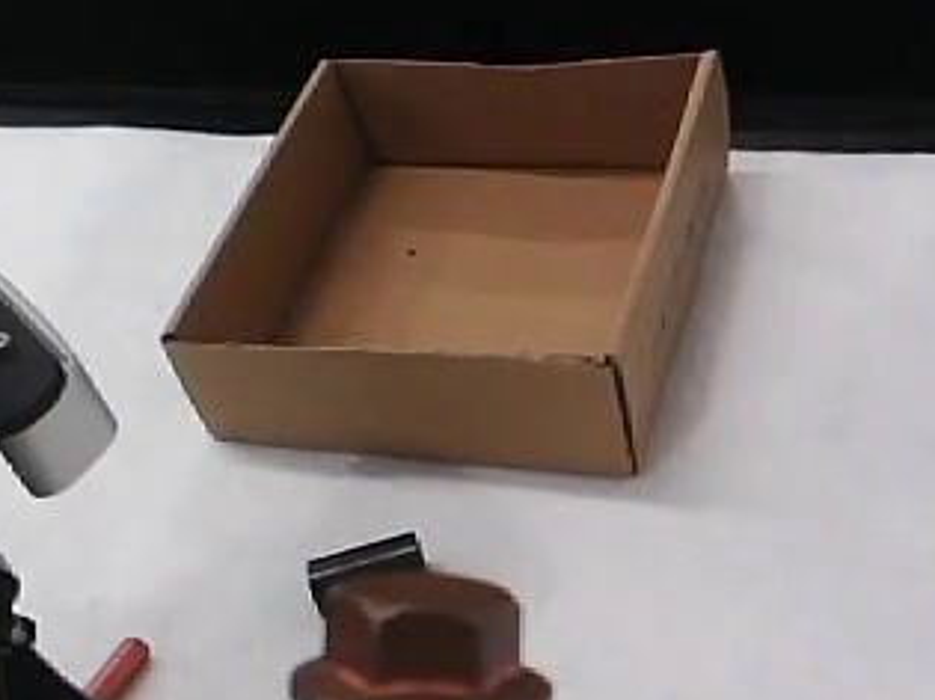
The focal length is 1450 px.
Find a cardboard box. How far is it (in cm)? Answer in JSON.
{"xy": [482, 259], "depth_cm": 50.7}
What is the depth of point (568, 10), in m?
0.571
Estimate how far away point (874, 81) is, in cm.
54.7
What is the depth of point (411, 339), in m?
0.489
